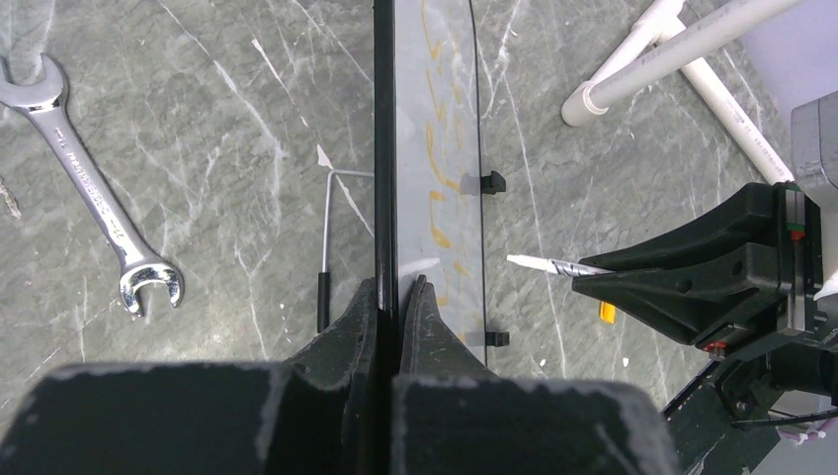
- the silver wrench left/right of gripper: Left.
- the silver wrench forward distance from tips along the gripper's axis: 203 mm.
